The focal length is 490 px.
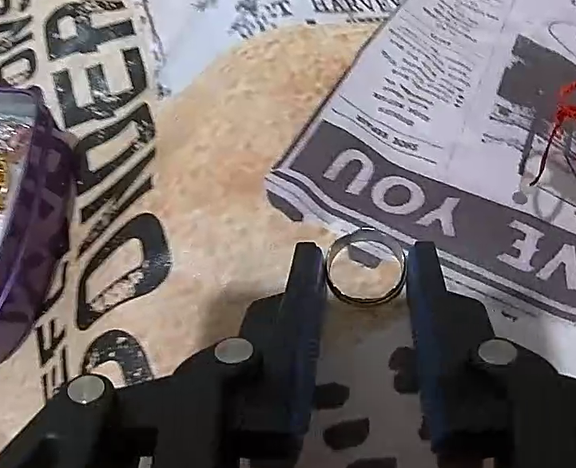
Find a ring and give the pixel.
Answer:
(367, 279)

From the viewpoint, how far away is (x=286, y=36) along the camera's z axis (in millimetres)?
165

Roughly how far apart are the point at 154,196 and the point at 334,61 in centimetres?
8.0

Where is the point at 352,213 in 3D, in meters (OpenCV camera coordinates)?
(0.019, -0.006, 0.141)

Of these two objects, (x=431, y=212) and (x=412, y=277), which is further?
(x=431, y=212)

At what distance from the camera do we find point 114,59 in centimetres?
19.4

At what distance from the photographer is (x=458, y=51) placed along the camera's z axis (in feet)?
0.614

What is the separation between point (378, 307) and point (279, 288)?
2.6cm

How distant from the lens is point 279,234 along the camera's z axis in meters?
0.135

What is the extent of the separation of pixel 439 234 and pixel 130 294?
8.7 centimetres

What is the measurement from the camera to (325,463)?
4.21 inches

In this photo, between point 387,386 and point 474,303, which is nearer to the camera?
point 474,303

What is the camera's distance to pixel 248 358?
84 millimetres

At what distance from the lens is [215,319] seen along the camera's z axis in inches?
4.89

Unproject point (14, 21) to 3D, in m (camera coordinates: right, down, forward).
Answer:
(-0.133, -0.090, 0.190)

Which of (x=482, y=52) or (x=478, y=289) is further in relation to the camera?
(x=482, y=52)

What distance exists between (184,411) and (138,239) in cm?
7.2

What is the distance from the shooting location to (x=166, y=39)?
0.199 metres
